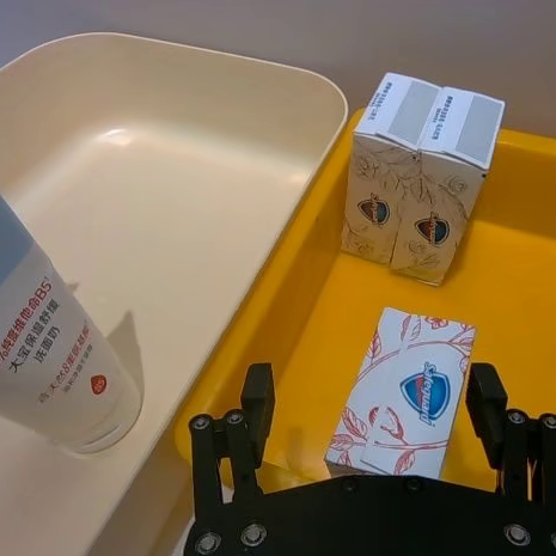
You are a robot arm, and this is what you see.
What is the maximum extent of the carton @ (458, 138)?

11.1 cm.

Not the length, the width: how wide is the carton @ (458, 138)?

3.1 cm.

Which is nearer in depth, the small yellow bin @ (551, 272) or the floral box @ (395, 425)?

The floral box.

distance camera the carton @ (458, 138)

23.2 cm.

